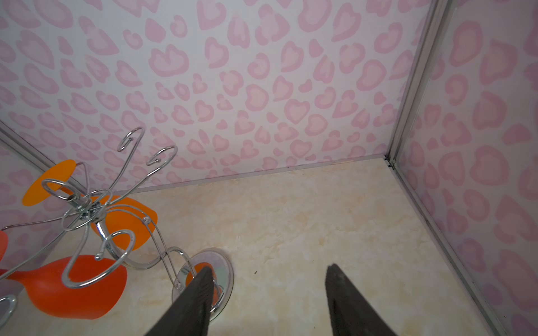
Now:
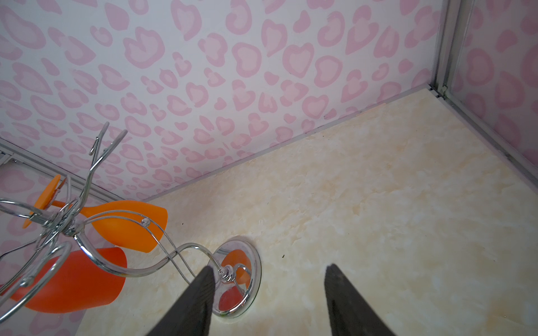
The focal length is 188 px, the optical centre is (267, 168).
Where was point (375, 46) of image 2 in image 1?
[353, 118]
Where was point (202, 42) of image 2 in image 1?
[223, 74]
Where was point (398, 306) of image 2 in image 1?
hidden
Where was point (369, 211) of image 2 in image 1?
[331, 245]
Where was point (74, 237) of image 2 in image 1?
[97, 224]
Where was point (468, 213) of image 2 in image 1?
[398, 257]
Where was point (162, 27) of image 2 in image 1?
[192, 51]
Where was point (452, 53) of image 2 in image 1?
[401, 139]
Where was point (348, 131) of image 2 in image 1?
[323, 175]
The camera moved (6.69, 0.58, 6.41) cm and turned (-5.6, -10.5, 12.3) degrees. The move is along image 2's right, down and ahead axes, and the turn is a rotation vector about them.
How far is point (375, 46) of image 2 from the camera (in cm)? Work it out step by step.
Same point in image 1: (353, 118)
Lens distortion: small, but non-square pixels can throw off triangulation
Depth by eye ≈ 42.3 cm
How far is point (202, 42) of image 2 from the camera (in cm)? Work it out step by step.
Same point in image 1: (223, 74)
Lens distortion: small, but non-square pixels can throw off triangulation
Depth by eye ≈ 41.4 cm
